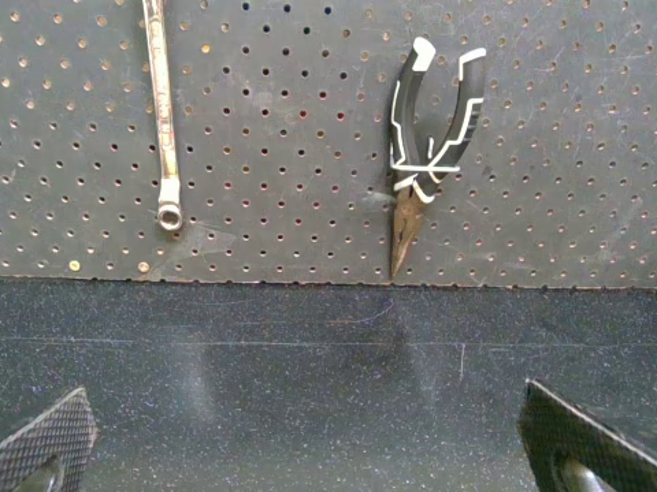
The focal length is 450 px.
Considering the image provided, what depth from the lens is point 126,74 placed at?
0.279 metres

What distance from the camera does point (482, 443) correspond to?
0.256 meters

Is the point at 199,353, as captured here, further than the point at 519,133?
No

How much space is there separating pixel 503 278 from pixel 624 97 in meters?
0.154

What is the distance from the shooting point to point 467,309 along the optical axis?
0.351 metres

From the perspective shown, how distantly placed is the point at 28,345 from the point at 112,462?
11.0cm

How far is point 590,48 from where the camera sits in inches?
12.17

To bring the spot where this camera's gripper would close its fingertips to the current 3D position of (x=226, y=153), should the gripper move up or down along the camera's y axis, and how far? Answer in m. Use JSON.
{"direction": "up", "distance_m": 0.101}

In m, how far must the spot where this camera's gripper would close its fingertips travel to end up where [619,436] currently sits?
0.058

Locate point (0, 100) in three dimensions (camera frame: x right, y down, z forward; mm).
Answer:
(-216, -96, 275)

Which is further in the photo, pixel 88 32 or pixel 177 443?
pixel 88 32

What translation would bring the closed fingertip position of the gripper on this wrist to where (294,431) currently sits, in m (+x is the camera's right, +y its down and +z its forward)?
(-0.012, 0.068, 0.152)

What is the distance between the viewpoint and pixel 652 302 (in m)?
0.386

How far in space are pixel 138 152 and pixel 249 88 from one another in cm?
8.9

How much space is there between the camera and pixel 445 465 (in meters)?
0.242

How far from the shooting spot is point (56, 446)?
0.083 m

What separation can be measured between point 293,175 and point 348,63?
0.083 meters

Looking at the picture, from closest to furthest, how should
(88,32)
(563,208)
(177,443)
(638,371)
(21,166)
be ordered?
(177,443) < (88,32) < (21,166) < (638,371) < (563,208)

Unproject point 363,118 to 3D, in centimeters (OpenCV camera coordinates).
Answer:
(2.4, -8.8, 30.9)

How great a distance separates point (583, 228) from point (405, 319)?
162mm

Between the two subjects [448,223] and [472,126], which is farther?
[448,223]

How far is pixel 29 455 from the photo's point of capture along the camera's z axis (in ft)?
0.249

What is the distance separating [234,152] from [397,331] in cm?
17.2

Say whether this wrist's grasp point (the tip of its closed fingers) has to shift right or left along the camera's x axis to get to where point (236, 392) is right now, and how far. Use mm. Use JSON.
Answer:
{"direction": "left", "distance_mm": 49}

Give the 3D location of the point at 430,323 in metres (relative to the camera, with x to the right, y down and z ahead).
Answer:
(0.075, 0.057, 0.333)

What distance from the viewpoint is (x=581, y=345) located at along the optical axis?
0.332 metres

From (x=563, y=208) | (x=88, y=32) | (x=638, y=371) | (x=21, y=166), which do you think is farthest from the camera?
(x=563, y=208)
